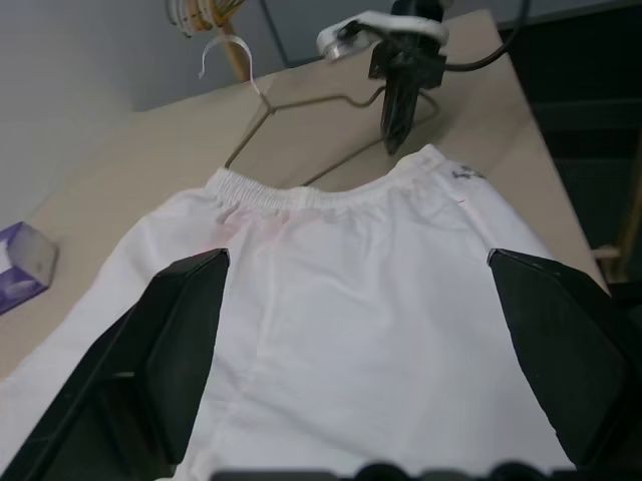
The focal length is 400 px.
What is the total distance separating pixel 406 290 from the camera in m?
0.26

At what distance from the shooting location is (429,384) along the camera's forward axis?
0.22 m

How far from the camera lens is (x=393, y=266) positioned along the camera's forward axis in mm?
283

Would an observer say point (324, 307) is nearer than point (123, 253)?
Yes

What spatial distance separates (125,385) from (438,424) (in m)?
0.19

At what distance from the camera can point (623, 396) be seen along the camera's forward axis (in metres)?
0.06

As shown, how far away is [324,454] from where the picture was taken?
21.6 centimetres

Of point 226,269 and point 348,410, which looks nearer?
point 226,269

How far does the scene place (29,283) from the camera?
0.46 meters

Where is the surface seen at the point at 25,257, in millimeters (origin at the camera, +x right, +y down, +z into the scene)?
(-350, 20, 464)

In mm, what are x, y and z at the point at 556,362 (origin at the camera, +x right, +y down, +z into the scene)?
(46, 24, 76)

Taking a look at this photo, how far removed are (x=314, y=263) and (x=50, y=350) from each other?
27.0 centimetres

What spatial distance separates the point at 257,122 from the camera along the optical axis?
0.61 m

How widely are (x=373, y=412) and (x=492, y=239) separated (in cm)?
14.3

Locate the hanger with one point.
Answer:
(300, 103)

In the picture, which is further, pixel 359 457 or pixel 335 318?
pixel 335 318

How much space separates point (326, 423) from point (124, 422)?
0.19 metres

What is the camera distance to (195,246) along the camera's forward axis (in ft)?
1.24
